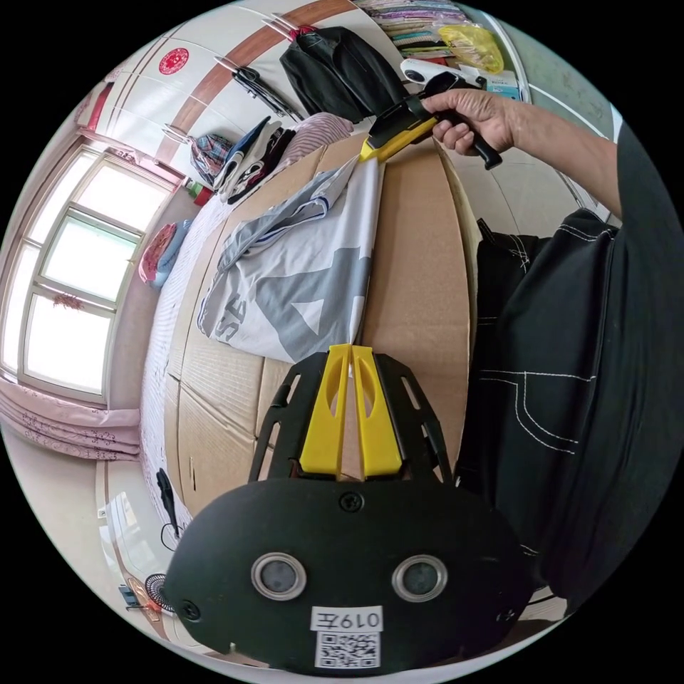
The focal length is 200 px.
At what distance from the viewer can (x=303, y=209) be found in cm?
35.3

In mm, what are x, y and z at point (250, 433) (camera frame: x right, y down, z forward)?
(-176, 162, 332)

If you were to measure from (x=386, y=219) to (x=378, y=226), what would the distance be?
19mm

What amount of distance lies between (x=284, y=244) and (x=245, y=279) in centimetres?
12.2

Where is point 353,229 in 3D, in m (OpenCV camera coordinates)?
(0.014, -0.186, 0.285)

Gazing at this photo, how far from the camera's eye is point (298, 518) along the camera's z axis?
4.2 cm

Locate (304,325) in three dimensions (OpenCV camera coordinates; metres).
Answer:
(-0.059, -0.033, 0.295)

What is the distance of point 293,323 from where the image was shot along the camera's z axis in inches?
12.11

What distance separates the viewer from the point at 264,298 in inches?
13.87

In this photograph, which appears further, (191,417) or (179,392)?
(179,392)

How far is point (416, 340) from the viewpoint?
217mm

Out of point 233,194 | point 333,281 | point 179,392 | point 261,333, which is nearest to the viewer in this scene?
point 333,281

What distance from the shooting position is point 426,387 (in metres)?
0.203

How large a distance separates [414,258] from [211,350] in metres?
0.547

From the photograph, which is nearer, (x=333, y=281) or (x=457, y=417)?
(x=457, y=417)

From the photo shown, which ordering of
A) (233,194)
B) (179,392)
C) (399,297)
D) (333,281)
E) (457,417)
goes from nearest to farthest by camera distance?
(457,417) < (399,297) < (333,281) < (179,392) < (233,194)

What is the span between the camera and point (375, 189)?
11.07 inches

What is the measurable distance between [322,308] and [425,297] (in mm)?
142

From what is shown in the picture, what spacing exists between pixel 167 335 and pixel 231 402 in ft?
3.947

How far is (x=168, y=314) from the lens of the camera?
3.876 feet

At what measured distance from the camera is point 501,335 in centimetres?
18.7

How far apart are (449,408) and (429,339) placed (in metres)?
0.078

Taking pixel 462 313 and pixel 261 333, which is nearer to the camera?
pixel 462 313
